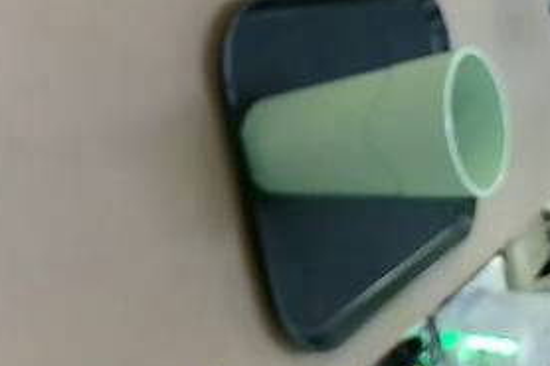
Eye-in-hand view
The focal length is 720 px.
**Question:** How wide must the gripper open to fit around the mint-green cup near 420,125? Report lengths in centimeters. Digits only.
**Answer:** 7.3

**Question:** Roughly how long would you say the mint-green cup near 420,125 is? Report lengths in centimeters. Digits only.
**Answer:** 17.2

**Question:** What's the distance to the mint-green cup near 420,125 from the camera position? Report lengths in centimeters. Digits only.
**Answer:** 38.9

